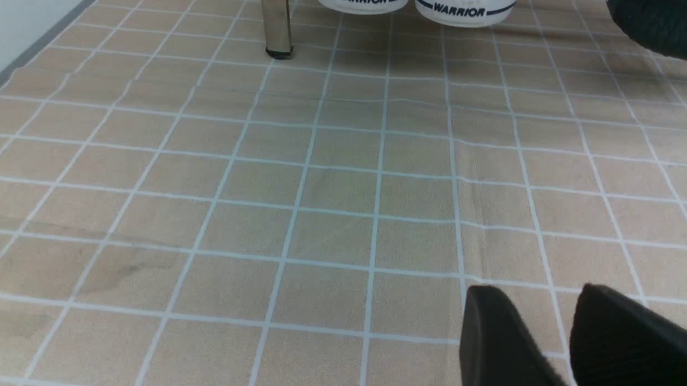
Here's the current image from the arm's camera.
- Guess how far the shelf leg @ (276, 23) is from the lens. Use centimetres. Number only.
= 39.9
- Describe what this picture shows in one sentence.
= A beige surface with a grid of pale lines stretches away from dark gripper fingers at the lower right, with a metallic leg, the bottoms of two white containers and a dark green object along the top edge.
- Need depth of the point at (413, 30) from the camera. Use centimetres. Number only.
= 46.9
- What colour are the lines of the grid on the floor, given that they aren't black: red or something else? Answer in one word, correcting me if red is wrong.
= White
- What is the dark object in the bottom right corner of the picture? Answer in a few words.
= The gripper's black fingers
